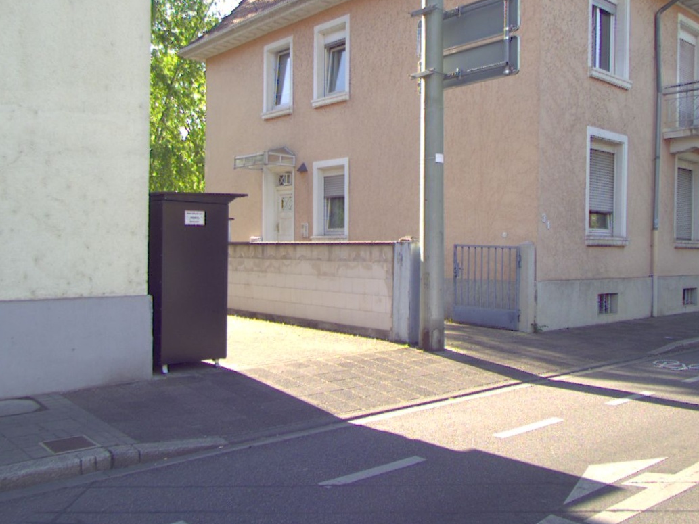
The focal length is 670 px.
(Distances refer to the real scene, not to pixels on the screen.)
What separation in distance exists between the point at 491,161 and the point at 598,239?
267cm

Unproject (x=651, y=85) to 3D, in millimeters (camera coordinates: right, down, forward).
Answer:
(6660, -3760, 15174)

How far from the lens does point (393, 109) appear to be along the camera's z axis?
48.7ft

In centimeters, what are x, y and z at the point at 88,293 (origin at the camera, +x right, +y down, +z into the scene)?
(-265, 31, 669)

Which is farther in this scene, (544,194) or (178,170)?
(178,170)

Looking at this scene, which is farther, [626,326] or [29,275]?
[626,326]

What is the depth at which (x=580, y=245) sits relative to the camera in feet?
43.5

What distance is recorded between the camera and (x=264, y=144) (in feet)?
60.6

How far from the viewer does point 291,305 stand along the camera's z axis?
12091 mm

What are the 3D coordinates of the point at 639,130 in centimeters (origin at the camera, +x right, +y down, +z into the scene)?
(625, -275, 1484)

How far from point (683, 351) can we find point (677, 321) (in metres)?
3.49

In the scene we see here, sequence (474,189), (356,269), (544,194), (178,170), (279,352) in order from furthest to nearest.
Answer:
(178,170), (474,189), (544,194), (356,269), (279,352)

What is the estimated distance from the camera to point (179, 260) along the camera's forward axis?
744 cm

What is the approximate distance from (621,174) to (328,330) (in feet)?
25.4

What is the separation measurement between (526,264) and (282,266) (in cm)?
439

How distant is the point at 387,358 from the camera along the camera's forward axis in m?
8.73

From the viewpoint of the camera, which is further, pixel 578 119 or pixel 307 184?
pixel 307 184

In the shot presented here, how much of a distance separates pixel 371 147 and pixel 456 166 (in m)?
2.46

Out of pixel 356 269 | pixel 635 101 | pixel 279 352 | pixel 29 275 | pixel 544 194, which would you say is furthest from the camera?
pixel 635 101

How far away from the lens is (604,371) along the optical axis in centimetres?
891

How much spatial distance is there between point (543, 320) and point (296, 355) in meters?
5.56

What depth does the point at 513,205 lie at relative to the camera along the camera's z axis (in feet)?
41.8

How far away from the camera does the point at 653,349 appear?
1097 cm
